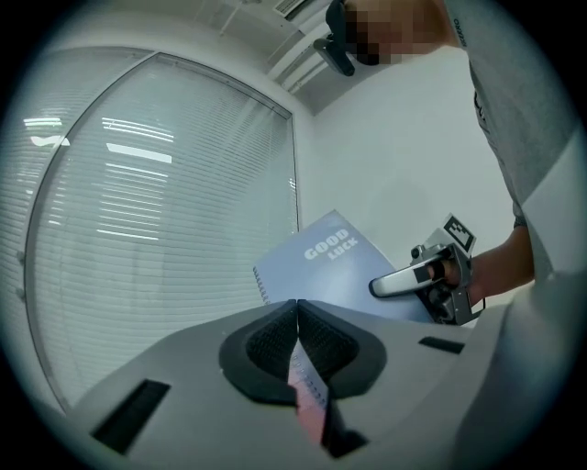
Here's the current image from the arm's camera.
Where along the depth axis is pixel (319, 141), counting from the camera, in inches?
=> 41.1
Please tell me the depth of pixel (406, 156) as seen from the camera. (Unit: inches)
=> 21.9
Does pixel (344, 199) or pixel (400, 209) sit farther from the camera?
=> pixel (344, 199)
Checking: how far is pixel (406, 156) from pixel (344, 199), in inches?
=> 17.1
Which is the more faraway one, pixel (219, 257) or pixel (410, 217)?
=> pixel (410, 217)
